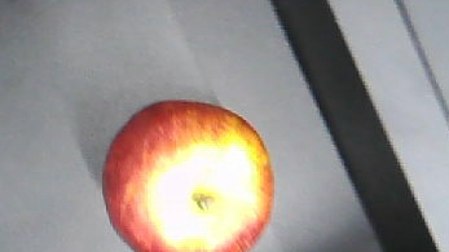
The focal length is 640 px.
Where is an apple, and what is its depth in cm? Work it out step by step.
Pixel: (186, 177)
Opposite edges: (102, 188), (272, 188)
Apparent size = 272 − 102 = 170 px
True size ≈ 6.6 cm
Distance = focal length × true size / apparent size = 640 × 6.6 / 170 = 24.8 cm
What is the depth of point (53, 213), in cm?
31.6
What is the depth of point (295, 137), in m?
0.313
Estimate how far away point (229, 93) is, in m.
0.310
